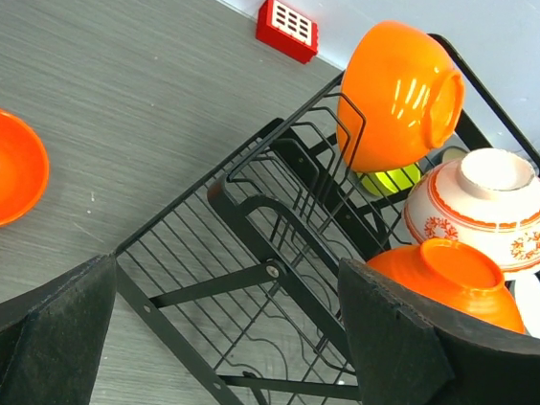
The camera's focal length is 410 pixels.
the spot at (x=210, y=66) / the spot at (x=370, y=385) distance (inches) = 21
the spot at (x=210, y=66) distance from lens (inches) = 23
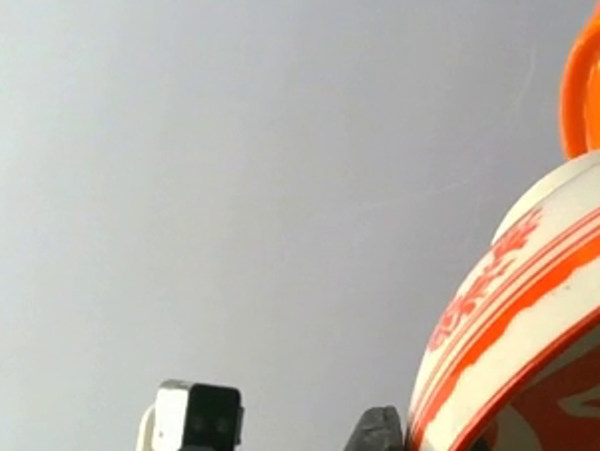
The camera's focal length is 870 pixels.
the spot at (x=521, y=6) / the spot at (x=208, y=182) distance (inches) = 12
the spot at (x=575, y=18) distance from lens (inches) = 27
